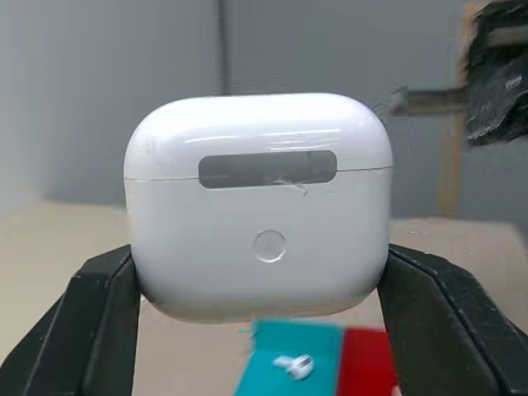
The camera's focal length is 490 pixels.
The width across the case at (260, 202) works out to 4.9 centimeters.
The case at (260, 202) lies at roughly 8.7 centimeters from the camera.
